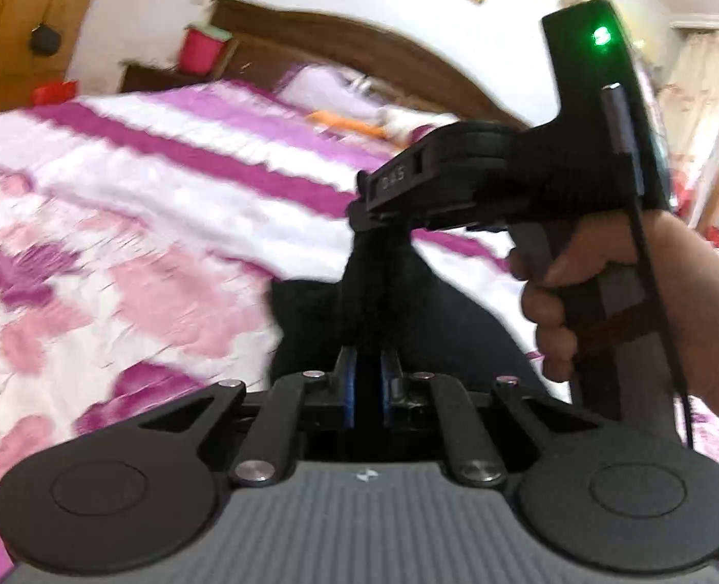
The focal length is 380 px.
Prompt: Guess how far the point at (315, 61) is from the lens.
(1) 152.2 in
(2) 102.4 in
(3) 68.9 in
Response: 3

Prompt: Please tell me the depth of the point at (571, 313) as seen from the camera.
(1) 6.1 in
(2) 1.7 in
(3) 3.3 in
Response: 1

Prompt: 100 in — is the point at (514, 49) closer than that to the camera?
(1) Yes
(2) No
Response: 1

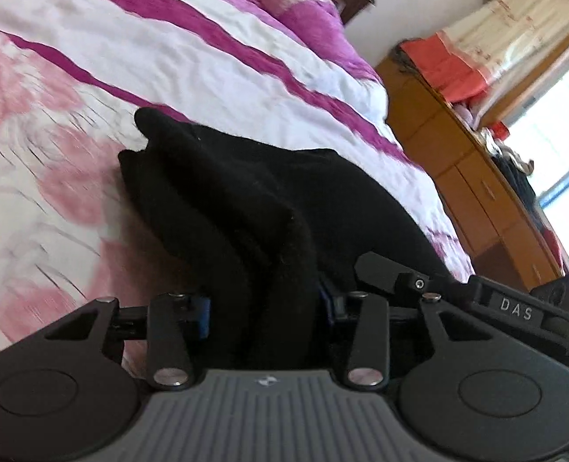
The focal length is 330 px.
Prompt: Guess how far the point at (253, 39) is from the lens.
(1) 25.0 in
(2) 11.4 in
(3) 54.6 in
(4) 5.2 in
Response: 1

Prompt: Please tell me the depth of the point at (111, 211) as seen from the camera.
(1) 7.8 in
(2) 11.7 in
(3) 17.6 in
(4) 5.2 in
Response: 1

Prompt: 3 in — is the point at (28, 175) closer than that to the camera?
(1) No
(2) Yes
Response: 1

